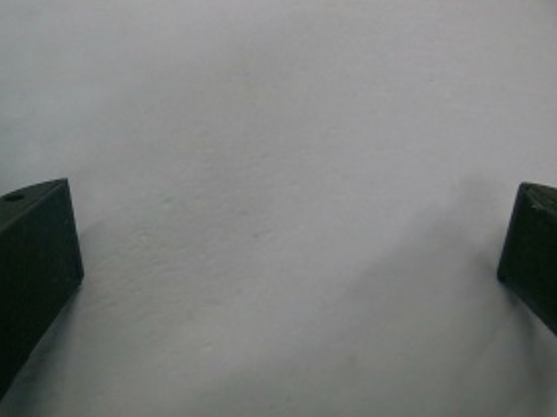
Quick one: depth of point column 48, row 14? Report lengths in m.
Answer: approx. 0.124 metres
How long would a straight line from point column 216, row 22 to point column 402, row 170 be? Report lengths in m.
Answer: approx. 0.069 metres
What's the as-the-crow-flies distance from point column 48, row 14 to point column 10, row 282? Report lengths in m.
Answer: approx. 0.095 metres
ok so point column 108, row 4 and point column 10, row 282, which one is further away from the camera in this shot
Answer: point column 108, row 4
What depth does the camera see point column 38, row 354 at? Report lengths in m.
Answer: approx. 0.085 metres
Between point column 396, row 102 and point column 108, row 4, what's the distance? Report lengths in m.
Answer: approx. 0.089 metres
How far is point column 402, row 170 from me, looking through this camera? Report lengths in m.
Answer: approx. 0.110 metres
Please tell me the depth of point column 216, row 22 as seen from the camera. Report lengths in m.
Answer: approx. 0.127 metres
